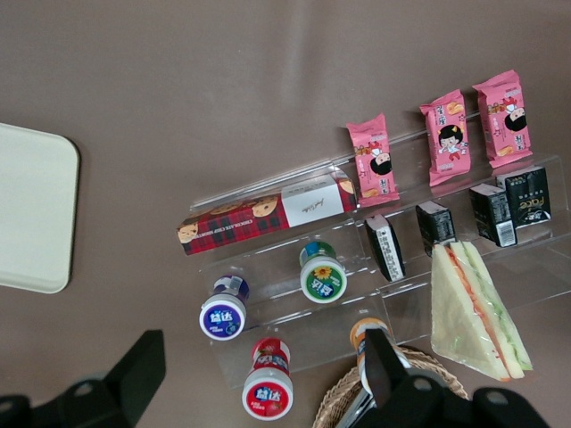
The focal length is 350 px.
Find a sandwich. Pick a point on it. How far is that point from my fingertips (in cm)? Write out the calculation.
Where the fingertips would meet: pixel (267, 332), depth ≈ 15.5 cm
Sandwich: pixel (475, 332), depth ≈ 35.2 cm
Ahead = object depth - fingertip depth = 35.2 - 15.5 = 19.7 cm
Right of the fingertips ≈ 20.1 cm
Down from the fingertips ≈ 6.8 cm
Distance = √(ahead² + right² + down²) = √(19.7² + 20.1² + 6.8²) = 29.0 cm
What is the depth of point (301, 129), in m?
0.528
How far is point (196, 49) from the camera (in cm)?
50.3
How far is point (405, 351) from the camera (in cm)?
58.0
